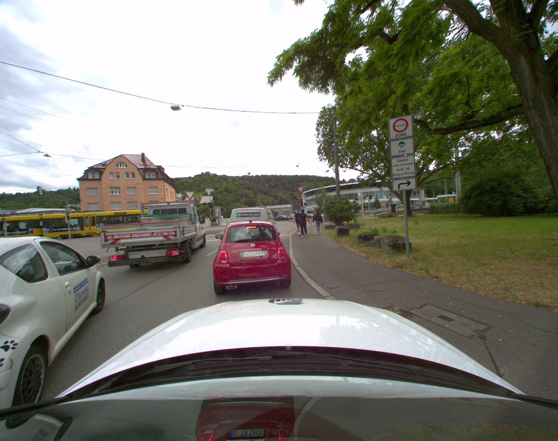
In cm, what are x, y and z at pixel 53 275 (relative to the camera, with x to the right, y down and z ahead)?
(-245, 59, 222)

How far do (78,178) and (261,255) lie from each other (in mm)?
57267

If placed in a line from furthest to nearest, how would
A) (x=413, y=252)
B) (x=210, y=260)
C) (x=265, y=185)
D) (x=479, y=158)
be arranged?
(x=265, y=185)
(x=479, y=158)
(x=210, y=260)
(x=413, y=252)

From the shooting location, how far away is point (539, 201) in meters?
19.5

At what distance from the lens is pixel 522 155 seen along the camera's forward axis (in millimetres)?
17829

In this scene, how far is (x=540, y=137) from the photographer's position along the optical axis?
13.7 ft

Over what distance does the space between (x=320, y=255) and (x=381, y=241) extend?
2232mm

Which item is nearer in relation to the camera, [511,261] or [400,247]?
[511,261]

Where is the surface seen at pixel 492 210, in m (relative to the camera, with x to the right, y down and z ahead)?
(19.03, -0.81, 18.92)

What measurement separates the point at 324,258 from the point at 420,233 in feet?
20.6

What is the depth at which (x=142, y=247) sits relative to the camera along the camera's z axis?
6521 millimetres

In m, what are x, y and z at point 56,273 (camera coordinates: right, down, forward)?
(-2.49, 0.59, 2.29)

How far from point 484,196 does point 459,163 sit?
432 centimetres

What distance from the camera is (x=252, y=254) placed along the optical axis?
4.18 m

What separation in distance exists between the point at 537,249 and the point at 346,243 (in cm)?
543

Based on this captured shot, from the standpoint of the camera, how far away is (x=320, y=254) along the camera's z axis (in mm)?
7557

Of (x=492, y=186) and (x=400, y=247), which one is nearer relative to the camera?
(x=400, y=247)

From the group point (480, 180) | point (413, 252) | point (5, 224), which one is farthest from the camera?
point (5, 224)

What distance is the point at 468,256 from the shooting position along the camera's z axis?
5.26 metres

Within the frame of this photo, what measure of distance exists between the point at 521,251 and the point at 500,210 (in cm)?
1880

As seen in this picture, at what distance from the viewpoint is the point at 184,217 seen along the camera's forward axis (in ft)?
27.0

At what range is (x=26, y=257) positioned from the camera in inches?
78.4

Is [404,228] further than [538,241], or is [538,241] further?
[404,228]
